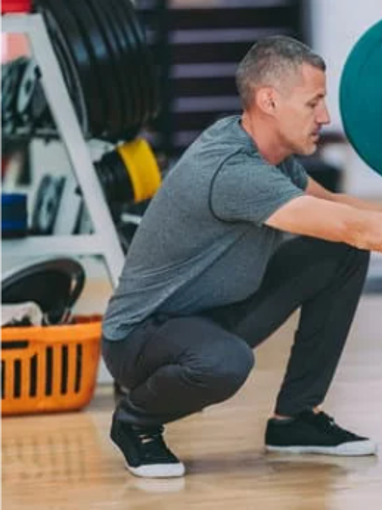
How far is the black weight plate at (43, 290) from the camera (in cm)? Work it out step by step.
Endpoints: (1, 287), (84, 287)
Physical size ≈ 22.0 cm
Size in the image = 84 - 1 = 83 px
Focal length ≈ 2610 px
Distance from the camera = focal length · physical size / size in the image = 2610 · 22.0 / 83 = 691.8 cm
